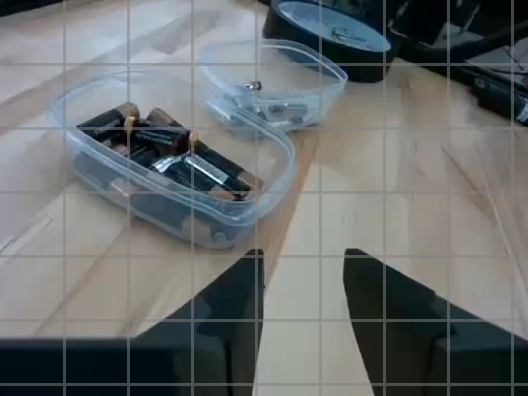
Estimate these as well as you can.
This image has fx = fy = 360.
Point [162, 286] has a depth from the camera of 0.193 m.
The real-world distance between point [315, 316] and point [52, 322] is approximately 0.135 m.
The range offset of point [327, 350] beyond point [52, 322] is 0.027 m.
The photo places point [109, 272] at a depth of 0.191 m.
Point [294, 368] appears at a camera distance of 0.181 m.
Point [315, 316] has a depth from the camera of 0.206 m.
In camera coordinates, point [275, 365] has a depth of 0.179 m.
